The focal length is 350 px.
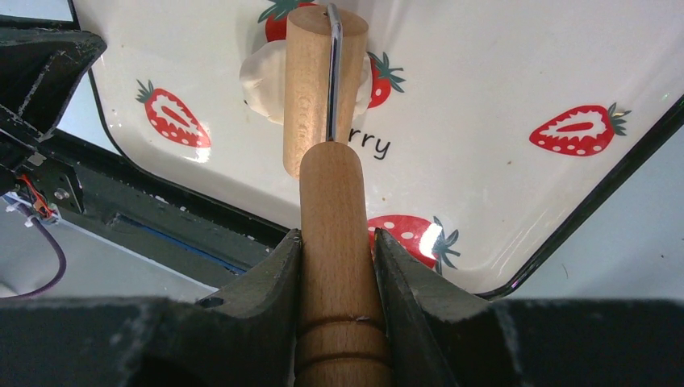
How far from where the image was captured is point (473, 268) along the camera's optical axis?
0.892ft

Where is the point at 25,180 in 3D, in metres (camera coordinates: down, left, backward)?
(-0.017, 0.370, -0.398)

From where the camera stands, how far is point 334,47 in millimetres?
158

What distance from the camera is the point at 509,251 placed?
0.251 meters

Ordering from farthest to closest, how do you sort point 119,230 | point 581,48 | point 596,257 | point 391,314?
1. point 119,230
2. point 596,257
3. point 581,48
4. point 391,314

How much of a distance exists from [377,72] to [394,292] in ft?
0.484

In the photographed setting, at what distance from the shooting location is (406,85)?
0.203 meters

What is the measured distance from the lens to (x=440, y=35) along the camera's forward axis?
181mm

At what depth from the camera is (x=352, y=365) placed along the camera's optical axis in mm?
92

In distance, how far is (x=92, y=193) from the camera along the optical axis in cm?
38.2

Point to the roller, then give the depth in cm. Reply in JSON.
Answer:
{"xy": [310, 89], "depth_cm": 17.5}

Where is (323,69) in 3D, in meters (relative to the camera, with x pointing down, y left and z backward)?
(-0.061, 0.011, -0.167)

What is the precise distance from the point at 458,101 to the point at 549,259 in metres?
0.138

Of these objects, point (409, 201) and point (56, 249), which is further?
point (56, 249)

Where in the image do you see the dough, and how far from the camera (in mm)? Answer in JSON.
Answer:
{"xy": [260, 85], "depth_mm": 217}

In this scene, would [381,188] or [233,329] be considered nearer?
[233,329]

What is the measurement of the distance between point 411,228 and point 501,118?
0.106m

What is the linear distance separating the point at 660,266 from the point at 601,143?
0.107 metres

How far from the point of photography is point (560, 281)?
25.8 centimetres
